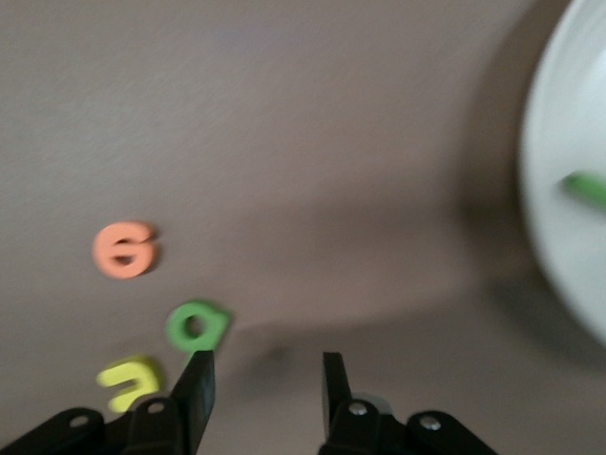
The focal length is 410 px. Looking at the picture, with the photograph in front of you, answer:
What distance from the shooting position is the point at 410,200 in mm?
185

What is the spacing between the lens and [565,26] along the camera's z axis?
14.9cm

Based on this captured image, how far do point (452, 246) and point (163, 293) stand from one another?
137mm

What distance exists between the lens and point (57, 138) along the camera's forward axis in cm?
18.2

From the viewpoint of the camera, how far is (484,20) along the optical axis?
0.173 metres

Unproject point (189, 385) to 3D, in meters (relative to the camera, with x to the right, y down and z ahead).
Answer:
(-0.036, 0.051, 0.129)

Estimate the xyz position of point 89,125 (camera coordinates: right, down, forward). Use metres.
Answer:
(-0.097, -0.046, 0.181)

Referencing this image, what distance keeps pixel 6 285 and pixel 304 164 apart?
6.09 inches

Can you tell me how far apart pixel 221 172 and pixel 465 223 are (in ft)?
0.372

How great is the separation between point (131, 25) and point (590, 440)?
0.957 ft

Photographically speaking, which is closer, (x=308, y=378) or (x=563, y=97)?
(x=563, y=97)

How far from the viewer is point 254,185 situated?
18.5 centimetres

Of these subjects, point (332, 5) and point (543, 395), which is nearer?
point (332, 5)

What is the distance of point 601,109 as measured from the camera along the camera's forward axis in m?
0.174

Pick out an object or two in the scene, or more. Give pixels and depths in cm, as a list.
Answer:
- beige plate (577,131): 17.4 cm

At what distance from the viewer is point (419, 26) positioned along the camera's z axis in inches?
6.85

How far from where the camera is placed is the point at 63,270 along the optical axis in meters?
0.191
